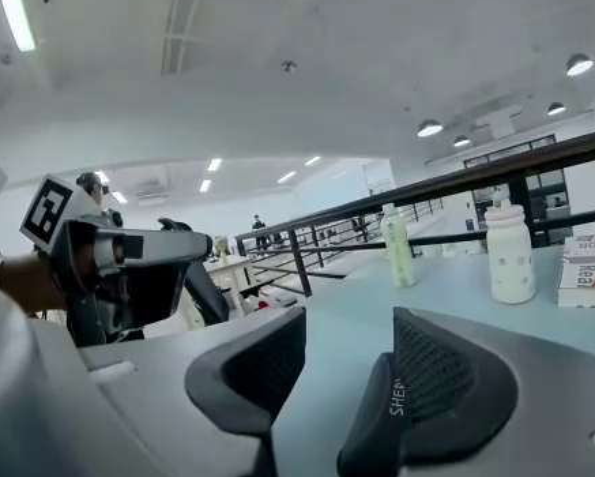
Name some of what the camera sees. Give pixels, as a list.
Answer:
- case (381,432)

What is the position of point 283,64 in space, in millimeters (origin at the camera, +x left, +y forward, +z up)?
(281, 2093, 2153)

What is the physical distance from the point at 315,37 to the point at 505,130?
5.54 metres

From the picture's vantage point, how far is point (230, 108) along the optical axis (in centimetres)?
280.7

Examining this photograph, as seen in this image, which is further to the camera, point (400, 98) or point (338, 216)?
point (400, 98)

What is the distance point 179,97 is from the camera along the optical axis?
2.43m

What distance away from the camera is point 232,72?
2612 mm

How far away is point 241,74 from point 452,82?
4548 millimetres

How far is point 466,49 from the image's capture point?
2.00 metres

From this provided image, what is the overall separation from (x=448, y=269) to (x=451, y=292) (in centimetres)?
14.1

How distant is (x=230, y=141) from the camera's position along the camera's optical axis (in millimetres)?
2971

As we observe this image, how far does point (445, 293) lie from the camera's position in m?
0.37

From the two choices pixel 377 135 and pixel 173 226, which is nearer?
pixel 173 226

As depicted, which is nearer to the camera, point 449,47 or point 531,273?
point 531,273

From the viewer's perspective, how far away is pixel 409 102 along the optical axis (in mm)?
3921

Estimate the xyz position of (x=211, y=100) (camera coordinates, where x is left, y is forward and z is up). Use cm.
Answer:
(137.4, 264.9, 197.4)

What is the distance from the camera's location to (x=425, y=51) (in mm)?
2271

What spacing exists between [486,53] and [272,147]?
4.69 meters
